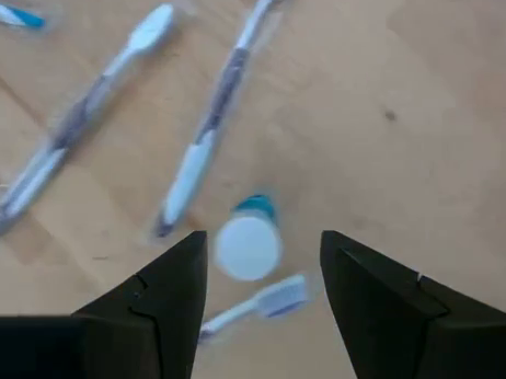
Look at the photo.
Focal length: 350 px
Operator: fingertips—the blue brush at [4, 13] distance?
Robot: I estimate 8.9 in.
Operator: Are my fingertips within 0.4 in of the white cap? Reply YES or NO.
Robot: NO
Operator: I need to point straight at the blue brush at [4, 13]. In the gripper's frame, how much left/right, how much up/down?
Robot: In gripper coordinates, pointing the fingers straight at the blue brush at [4, 13] calls for a shift of 6.0 in to the left and 3.1 in up.
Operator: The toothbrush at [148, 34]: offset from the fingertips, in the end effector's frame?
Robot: Shift 2.4 in to the left, 2.6 in up and 5.3 in forward.
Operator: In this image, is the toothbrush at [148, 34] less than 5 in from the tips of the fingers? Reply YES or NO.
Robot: NO
